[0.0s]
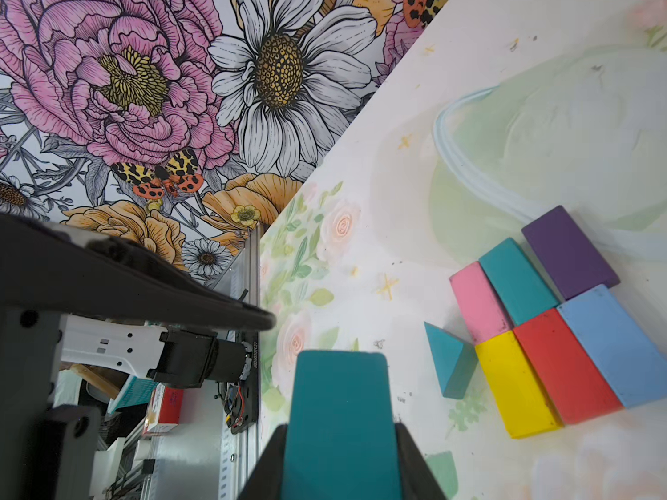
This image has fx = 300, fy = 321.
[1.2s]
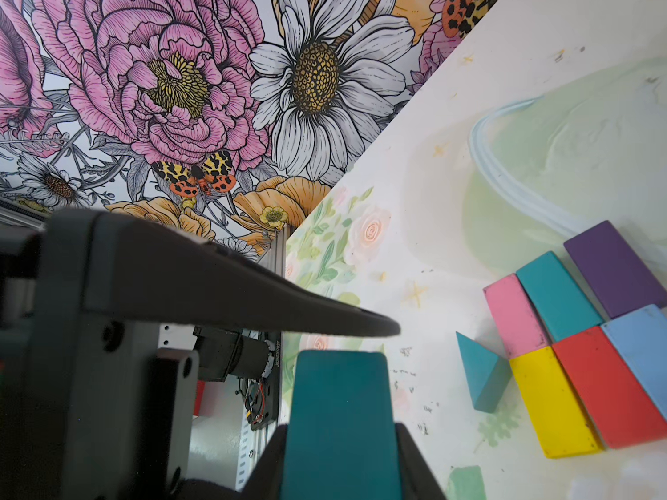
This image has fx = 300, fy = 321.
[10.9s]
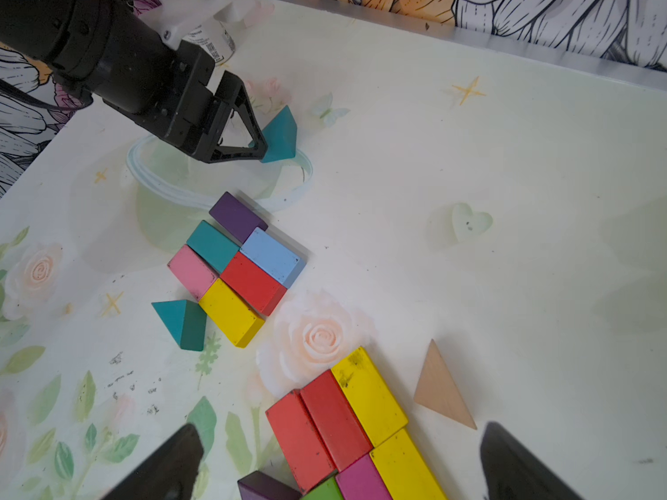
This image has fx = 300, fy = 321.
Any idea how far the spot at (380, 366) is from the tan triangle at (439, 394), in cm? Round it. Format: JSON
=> {"result_cm": 5}
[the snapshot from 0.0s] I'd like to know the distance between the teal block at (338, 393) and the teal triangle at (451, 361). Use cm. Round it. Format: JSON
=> {"result_cm": 17}
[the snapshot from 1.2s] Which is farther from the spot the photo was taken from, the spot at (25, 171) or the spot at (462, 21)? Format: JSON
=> {"result": "spot at (25, 171)"}
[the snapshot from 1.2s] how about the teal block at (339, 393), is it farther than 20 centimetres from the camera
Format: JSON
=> {"result": false}
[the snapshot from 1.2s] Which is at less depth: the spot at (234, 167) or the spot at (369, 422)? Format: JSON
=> {"result": "spot at (369, 422)"}
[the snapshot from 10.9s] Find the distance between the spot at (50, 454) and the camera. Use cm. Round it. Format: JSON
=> {"result_cm": 28}
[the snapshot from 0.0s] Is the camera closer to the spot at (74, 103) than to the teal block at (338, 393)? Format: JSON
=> {"result": false}
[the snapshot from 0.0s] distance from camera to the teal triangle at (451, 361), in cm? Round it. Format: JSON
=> {"result_cm": 22}
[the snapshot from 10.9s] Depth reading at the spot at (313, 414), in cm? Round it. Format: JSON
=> {"result_cm": 22}
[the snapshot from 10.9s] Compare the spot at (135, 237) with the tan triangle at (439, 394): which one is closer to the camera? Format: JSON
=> {"result": "tan triangle at (439, 394)"}
